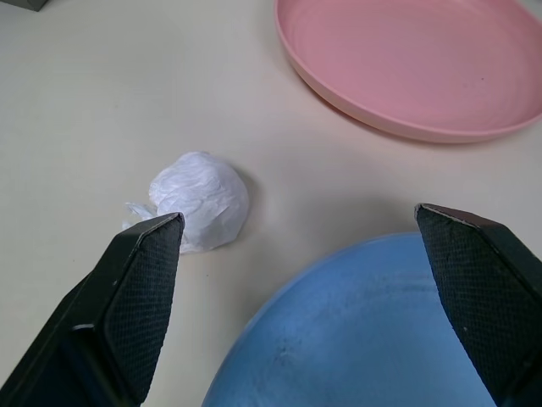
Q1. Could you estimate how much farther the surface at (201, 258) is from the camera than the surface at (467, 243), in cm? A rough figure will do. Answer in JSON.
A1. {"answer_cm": 8}

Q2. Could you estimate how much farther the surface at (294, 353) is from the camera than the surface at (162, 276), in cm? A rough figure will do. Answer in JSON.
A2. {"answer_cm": 5}

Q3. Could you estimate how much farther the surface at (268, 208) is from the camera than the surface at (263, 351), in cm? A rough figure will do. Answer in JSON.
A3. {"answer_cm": 5}

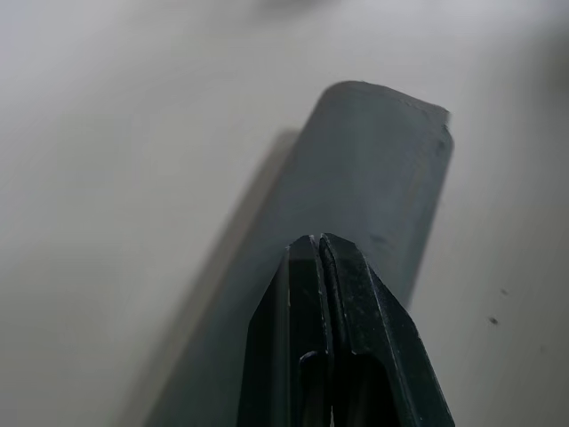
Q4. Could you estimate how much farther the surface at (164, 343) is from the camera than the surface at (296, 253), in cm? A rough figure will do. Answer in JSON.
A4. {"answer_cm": 4}

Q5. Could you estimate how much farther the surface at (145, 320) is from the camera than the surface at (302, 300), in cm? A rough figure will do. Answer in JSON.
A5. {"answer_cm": 6}

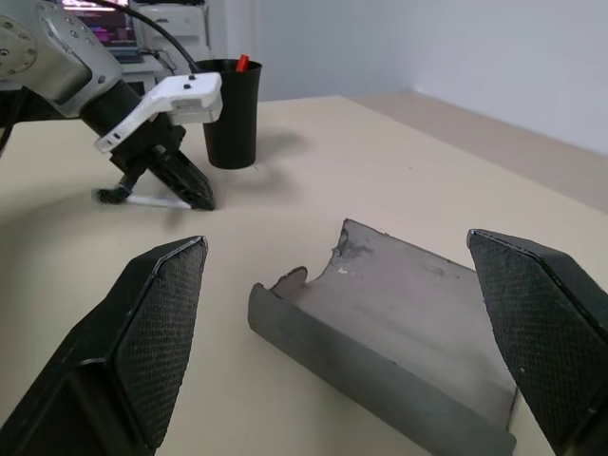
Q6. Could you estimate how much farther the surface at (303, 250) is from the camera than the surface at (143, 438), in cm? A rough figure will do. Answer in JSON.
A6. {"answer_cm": 25}

